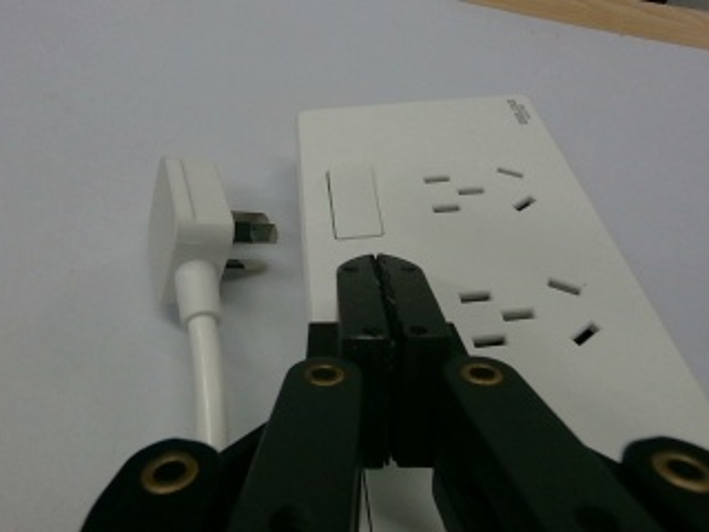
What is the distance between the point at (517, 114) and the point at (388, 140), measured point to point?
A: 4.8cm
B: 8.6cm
A
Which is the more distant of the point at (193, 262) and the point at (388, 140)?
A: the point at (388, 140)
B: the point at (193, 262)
A
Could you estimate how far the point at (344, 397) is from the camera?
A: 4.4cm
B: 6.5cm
B
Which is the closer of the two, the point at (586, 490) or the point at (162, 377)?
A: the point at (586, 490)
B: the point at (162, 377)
A
